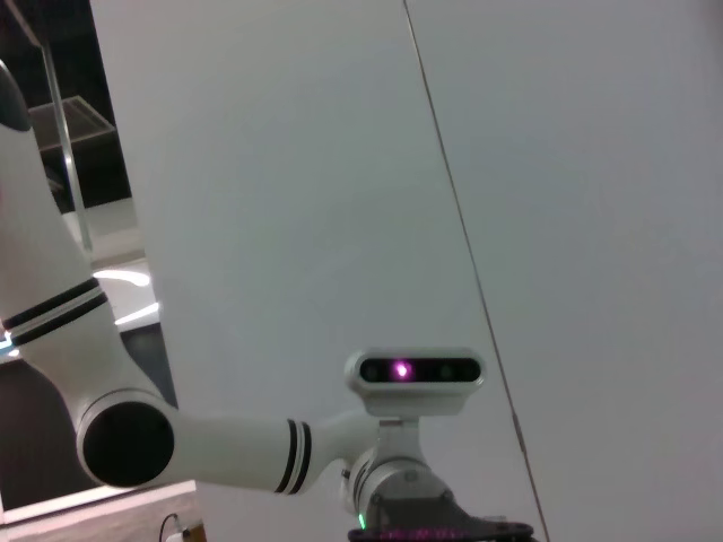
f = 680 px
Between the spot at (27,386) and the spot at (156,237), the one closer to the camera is the spot at (156,237).
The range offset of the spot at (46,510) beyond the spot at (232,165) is 2.962 metres.
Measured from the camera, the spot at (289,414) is 0.766 metres away.
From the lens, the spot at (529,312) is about 0.770 metres away.
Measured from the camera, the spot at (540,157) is 0.789 metres away.
